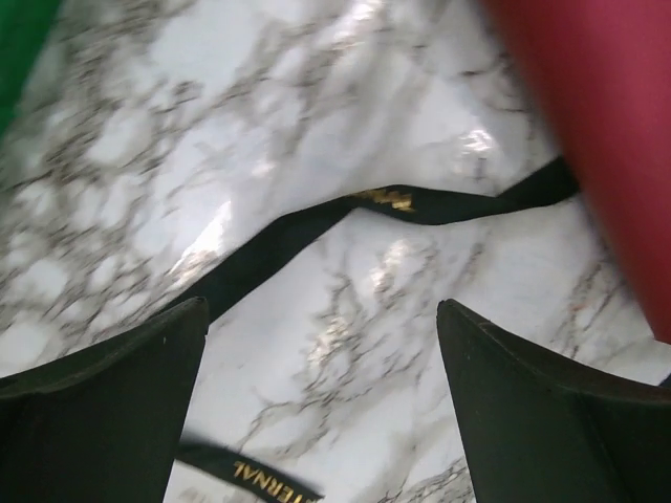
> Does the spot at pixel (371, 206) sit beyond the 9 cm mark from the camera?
yep
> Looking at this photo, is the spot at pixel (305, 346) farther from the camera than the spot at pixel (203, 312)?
yep
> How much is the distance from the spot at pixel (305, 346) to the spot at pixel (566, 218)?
~17.6 cm
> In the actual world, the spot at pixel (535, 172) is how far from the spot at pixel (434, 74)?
~8.1 cm
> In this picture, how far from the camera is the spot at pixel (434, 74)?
~21.9 cm
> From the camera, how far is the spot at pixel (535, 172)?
~23.6 cm
